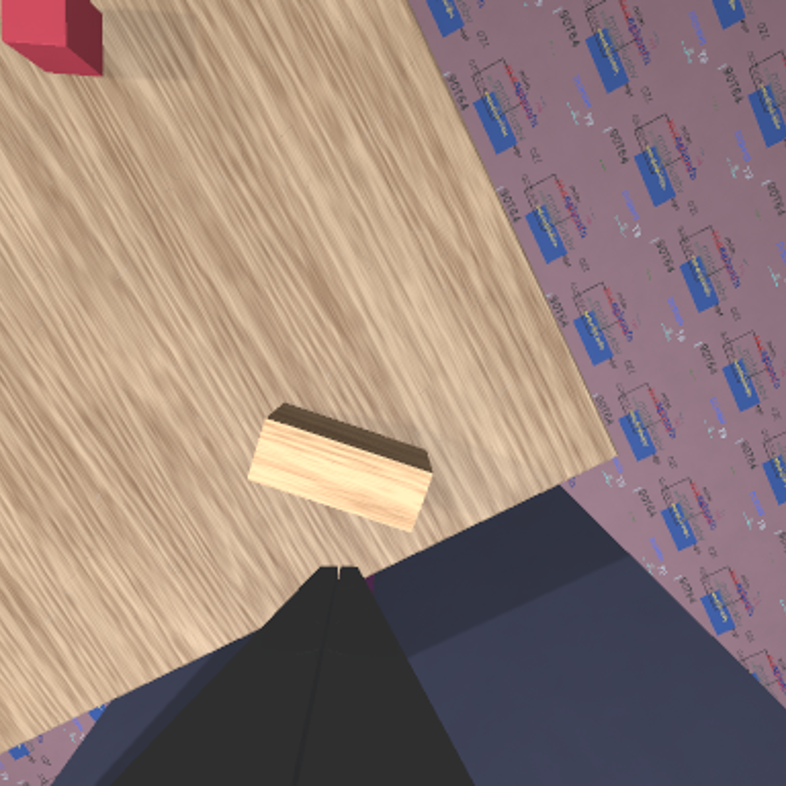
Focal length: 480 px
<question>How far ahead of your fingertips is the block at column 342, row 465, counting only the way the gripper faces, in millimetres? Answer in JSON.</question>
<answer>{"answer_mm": 131}</answer>
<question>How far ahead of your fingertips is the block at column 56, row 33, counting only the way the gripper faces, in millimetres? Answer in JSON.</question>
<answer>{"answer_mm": 147}</answer>
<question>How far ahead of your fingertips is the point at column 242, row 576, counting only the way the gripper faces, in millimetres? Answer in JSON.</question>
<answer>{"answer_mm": 177}</answer>
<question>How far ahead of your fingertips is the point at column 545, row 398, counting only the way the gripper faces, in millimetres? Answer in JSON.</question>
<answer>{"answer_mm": 176}</answer>
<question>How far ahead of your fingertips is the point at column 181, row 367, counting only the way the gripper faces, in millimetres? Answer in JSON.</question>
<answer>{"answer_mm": 177}</answer>
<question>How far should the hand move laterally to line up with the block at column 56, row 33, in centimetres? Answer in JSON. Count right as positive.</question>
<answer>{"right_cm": -14.8}</answer>
